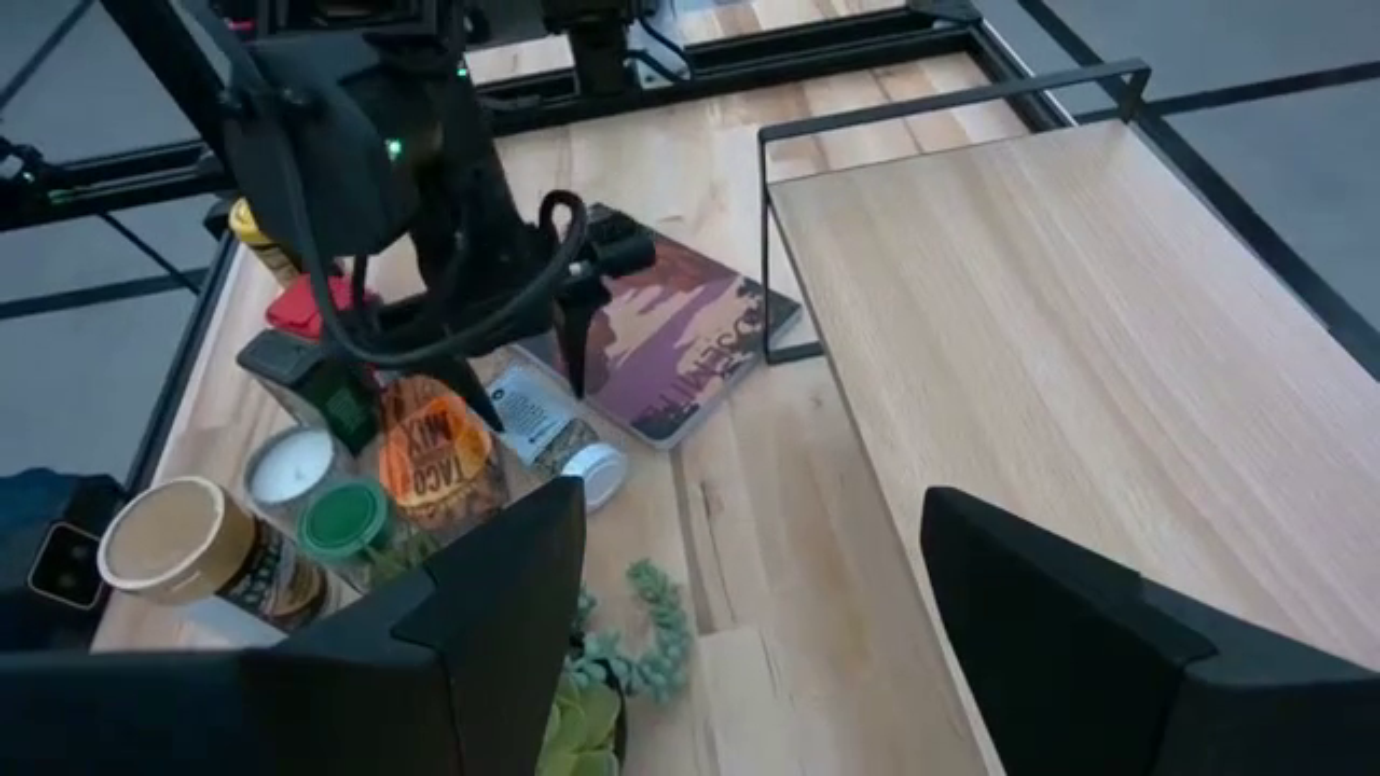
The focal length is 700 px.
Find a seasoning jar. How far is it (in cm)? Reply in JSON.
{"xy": [557, 445], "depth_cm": 43.9}
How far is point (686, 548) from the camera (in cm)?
41.4
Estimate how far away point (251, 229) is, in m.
0.47
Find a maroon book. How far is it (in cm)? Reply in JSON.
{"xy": [678, 326], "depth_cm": 50.9}
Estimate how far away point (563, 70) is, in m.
0.71
